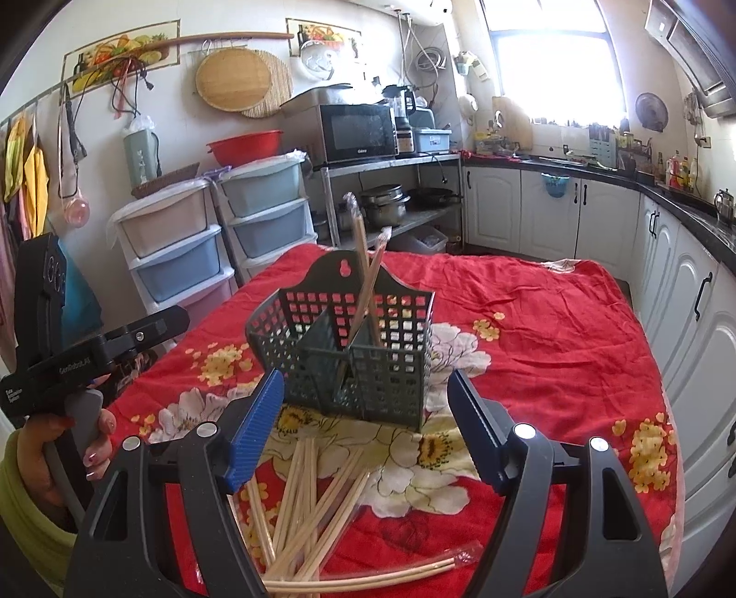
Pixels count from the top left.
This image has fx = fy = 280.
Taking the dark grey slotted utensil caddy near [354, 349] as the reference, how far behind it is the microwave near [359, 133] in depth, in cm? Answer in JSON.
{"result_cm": 81.3}
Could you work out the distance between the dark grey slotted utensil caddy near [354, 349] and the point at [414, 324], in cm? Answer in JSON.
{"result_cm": 7.8}
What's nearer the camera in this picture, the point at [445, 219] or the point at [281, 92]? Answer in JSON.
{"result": "point at [281, 92]"}
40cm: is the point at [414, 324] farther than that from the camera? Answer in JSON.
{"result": false}
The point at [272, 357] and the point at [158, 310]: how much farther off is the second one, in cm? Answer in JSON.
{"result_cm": 44.9}
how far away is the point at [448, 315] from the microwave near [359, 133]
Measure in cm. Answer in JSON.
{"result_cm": 98.2}
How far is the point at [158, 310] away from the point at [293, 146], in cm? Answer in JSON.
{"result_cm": 87.3}
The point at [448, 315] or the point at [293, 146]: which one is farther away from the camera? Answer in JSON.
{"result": "point at [293, 146]"}
